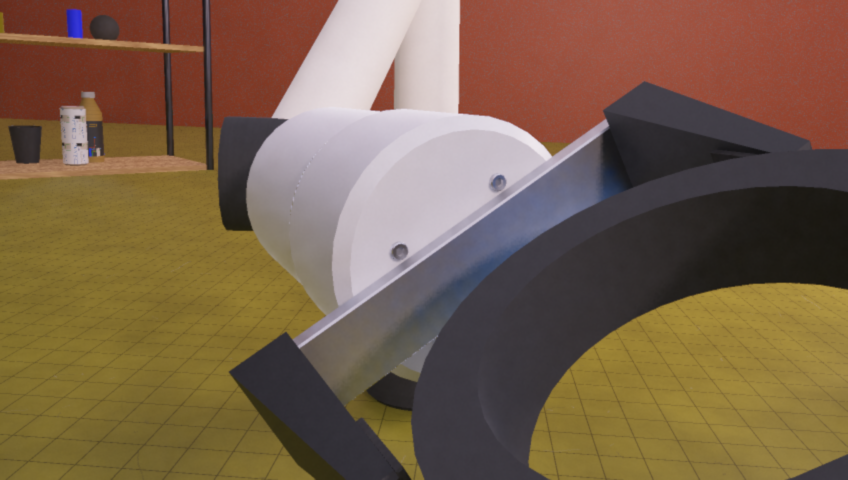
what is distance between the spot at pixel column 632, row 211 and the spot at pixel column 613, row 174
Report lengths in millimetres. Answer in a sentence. They're about 55 mm apart.
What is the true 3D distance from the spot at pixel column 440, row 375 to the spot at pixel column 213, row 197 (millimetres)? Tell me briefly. About 1303 mm, straight-line.
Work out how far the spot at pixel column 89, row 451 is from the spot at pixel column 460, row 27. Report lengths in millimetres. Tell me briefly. Best guess: 2942 mm.
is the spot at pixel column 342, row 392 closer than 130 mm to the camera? no
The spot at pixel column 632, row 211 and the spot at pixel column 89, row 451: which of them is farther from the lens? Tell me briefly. The spot at pixel column 89, row 451, by depth.
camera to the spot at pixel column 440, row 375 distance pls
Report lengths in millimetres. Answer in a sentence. The spot at pixel column 440, row 375 sits about 137 mm away.
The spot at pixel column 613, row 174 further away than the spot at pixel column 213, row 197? no
